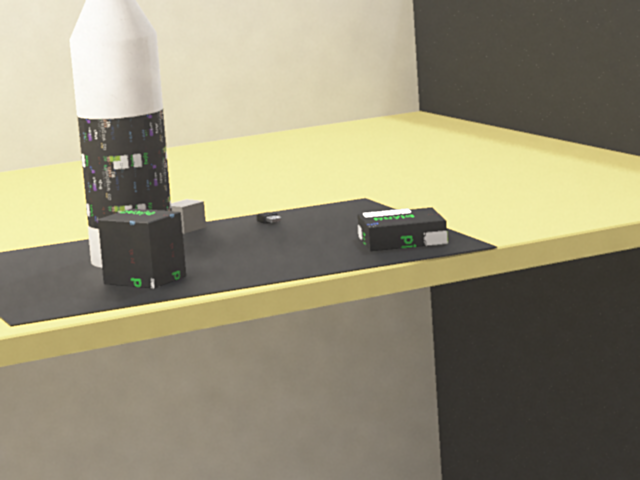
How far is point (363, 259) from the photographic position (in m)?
2.04

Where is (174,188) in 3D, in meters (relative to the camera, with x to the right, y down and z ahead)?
(-0.180, -0.064, 2.514)

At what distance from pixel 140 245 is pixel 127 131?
5.41 inches

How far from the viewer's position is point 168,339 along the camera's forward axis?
2.87m

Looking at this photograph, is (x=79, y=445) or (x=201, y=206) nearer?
(x=201, y=206)

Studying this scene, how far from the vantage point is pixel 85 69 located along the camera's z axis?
80.42 inches

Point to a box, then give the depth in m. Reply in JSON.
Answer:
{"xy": [402, 228], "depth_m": 2.071}

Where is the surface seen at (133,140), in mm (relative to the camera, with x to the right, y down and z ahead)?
(-188, -100, 2051)

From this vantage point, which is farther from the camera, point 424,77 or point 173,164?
point 424,77

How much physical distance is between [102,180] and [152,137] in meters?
0.07

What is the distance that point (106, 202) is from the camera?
2.06 metres

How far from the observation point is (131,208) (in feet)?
6.77

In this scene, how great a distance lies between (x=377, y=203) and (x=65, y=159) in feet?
2.00

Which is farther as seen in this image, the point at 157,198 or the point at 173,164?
the point at 173,164

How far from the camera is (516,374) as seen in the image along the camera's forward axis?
2859mm

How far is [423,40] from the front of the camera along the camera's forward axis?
2951 mm

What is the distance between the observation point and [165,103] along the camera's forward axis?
110.80 inches

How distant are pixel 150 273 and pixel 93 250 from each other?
14.0cm
